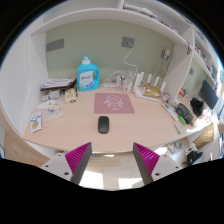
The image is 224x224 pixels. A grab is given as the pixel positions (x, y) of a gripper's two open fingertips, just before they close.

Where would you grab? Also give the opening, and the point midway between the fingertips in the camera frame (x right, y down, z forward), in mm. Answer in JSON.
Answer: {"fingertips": [[96, 124], [110, 125]], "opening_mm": 78, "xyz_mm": [-46, 71, 457]}

